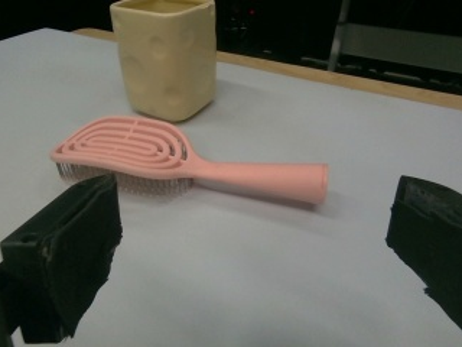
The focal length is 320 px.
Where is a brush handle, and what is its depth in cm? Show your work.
Location: (290, 181)
Edge pixels: (216, 181), (326, 183)
Apparent size = √((326 - 216)² + (183 - 181)²) = 110 px
True size ≈ 8.1 cm
Depth = focal length · true size / apparent size = 320 · 8.1 / 110 = 23.6 cm
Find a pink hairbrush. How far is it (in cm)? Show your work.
Location: (137, 148)
Edge pixels: (65, 140), (324, 191)
Apparent size = √((324 - 65)² + (191 - 140)²) = 264 px
True size ≈ 21.5 cm
Depth = focal length · true size / apparent size = 320 · 21.5 / 264 = 26.1 cm
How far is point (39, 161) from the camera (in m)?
0.290
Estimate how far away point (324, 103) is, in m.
0.380
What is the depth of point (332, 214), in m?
0.239
